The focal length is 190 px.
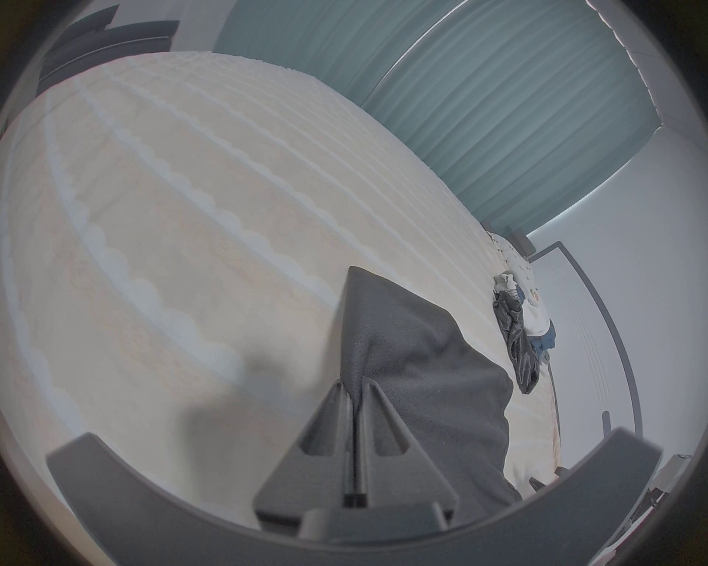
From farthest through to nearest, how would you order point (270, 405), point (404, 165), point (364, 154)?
point (404, 165), point (364, 154), point (270, 405)

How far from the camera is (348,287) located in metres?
0.155

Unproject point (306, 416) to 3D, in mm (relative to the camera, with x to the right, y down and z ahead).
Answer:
(-27, 76, 94)

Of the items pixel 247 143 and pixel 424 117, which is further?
pixel 424 117

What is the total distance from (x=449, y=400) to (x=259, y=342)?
16.2cm

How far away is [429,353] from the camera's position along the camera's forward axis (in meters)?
0.153

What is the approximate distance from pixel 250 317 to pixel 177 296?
4.4 centimetres

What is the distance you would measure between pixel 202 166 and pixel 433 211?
48.7 cm

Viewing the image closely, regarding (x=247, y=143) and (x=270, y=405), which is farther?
(x=247, y=143)

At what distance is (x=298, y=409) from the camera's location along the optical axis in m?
0.094

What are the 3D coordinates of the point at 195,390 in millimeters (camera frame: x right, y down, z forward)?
(-77, 52, 69)

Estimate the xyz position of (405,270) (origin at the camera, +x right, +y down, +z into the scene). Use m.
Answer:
(0.064, -0.015, 0.228)

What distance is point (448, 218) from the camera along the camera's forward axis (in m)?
0.538

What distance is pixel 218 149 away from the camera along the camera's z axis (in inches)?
5.59

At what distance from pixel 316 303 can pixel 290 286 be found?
2.3cm

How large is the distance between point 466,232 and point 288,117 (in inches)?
25.51

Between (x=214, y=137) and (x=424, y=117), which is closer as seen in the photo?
(x=214, y=137)

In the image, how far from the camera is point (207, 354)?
0.080 metres

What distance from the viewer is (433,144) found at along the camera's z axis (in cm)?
113.6

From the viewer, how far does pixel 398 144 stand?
762 mm

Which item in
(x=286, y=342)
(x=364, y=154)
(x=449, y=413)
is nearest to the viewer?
(x=286, y=342)

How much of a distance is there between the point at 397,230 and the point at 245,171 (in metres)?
0.206

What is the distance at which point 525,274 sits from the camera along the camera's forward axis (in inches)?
32.48
